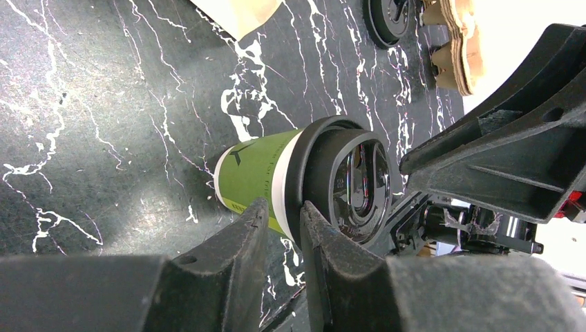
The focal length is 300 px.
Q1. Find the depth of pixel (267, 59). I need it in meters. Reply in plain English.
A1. Pixel (267, 59) sits 0.277 meters from the camera.

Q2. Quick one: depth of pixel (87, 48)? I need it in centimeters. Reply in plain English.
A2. Measured from the camera, pixel (87, 48) is 18.5 centimeters away.

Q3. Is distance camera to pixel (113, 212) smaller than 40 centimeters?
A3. yes

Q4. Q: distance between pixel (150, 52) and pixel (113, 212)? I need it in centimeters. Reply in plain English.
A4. Taking depth into account, pixel (150, 52) and pixel (113, 212) are 11.4 centimeters apart.

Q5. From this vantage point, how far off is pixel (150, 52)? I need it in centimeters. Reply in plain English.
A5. In this image, the depth of pixel (150, 52) is roughly 20.9 centimeters.

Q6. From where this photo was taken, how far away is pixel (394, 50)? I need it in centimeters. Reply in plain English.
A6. Along the camera's viewing axis, pixel (394, 50) is 42.6 centimeters out.

